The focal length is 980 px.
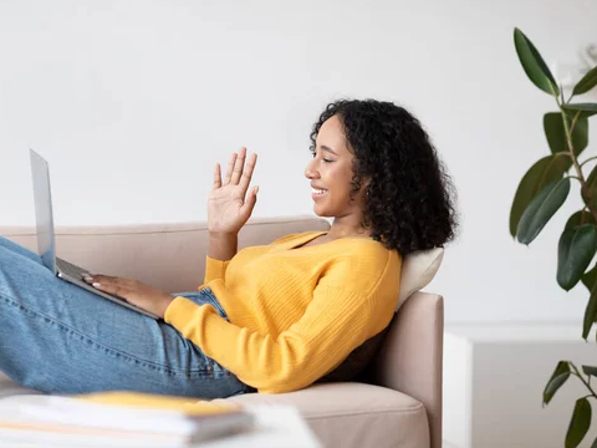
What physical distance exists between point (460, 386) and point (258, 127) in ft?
3.79

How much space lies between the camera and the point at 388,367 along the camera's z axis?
2148mm

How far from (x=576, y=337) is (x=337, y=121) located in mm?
1257

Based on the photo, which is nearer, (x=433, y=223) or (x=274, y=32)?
(x=433, y=223)

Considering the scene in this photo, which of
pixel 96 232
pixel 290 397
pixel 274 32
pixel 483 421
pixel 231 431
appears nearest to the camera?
pixel 231 431

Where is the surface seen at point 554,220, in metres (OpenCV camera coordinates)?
(0.96, -0.01, 3.71)

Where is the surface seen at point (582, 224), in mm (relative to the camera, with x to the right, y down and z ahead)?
(711, 2, 2466)

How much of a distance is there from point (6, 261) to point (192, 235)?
0.66 metres

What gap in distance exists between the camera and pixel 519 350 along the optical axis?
2.94m

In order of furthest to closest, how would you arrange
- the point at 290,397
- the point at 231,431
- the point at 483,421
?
the point at 483,421 > the point at 290,397 > the point at 231,431

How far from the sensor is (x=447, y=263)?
3.63 m

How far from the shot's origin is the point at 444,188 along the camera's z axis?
7.40ft

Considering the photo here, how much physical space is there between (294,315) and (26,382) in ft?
1.84

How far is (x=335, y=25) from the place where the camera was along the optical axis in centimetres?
350

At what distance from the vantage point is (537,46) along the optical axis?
3.68m

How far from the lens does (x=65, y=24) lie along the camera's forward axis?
3270 mm

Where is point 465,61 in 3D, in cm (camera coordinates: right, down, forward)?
(62, -60, 362)

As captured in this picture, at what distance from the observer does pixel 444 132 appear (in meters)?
3.62

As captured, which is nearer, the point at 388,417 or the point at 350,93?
the point at 388,417

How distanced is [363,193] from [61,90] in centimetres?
149

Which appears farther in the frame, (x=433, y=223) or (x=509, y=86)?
(x=509, y=86)

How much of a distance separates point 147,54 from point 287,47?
1.62 ft

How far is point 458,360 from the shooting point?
2.97 metres
